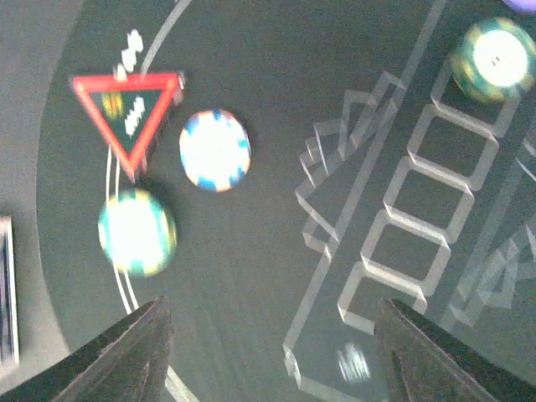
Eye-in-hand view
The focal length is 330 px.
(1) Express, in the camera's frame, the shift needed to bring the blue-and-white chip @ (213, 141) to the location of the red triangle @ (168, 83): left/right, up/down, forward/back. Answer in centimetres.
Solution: left: 2.5 / up: 3.4 / back: 0.0
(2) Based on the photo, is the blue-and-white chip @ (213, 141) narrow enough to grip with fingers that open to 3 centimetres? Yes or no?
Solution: no
